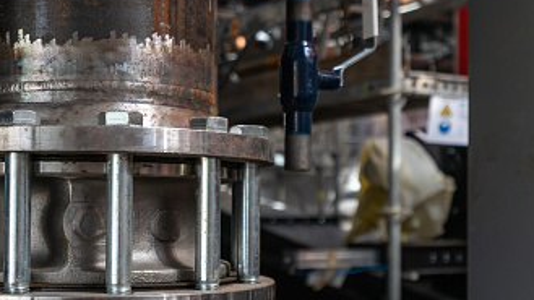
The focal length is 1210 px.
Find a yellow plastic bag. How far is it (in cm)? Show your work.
Pixel: (414, 193)
Endpoints: (356, 211), (450, 177)
Size in the image = √((450 - 356)² + (211 - 177)²) = 100 px
Actual size ≈ 31.9 cm
Distance = focal length × actual size / size in the image = 1210 × 31.9 / 100 = 386.0 cm
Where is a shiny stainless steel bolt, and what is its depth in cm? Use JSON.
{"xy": [17, 239], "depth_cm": 131.3}
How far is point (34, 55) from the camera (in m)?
1.410
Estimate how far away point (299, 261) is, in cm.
390.1
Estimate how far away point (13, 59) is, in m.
1.420
